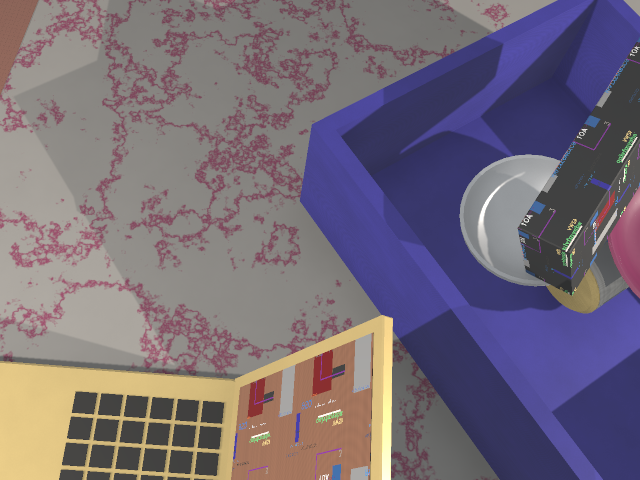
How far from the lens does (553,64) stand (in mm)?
755

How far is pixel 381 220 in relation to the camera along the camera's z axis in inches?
22.33

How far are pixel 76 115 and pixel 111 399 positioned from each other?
0.27 m

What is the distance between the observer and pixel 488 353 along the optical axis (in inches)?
20.76

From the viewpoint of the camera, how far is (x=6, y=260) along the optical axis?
649 millimetres

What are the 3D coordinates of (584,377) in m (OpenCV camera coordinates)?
(0.216, 0.112, 0.651)

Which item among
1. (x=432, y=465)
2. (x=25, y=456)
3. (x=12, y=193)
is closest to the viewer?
(x=25, y=456)

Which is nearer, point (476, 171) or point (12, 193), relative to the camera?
point (12, 193)

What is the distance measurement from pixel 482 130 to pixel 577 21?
0.12 meters

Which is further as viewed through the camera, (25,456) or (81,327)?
(81,327)

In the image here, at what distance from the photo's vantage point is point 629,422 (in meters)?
0.64

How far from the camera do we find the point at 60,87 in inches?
28.58

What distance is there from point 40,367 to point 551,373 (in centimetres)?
40.3

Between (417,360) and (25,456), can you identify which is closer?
(25,456)

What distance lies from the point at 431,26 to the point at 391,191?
200 millimetres

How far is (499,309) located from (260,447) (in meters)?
0.24

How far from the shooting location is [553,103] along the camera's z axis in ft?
2.52

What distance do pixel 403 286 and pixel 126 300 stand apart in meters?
0.23

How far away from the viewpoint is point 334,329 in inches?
25.64

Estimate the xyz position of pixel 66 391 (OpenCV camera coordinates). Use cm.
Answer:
(-19.0, 11.3, 59.6)

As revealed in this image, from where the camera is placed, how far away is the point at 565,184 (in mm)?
527

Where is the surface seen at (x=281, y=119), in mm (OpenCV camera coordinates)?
(-35, -111, 734)

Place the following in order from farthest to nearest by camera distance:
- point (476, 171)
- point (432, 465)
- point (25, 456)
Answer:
1. point (476, 171)
2. point (432, 465)
3. point (25, 456)
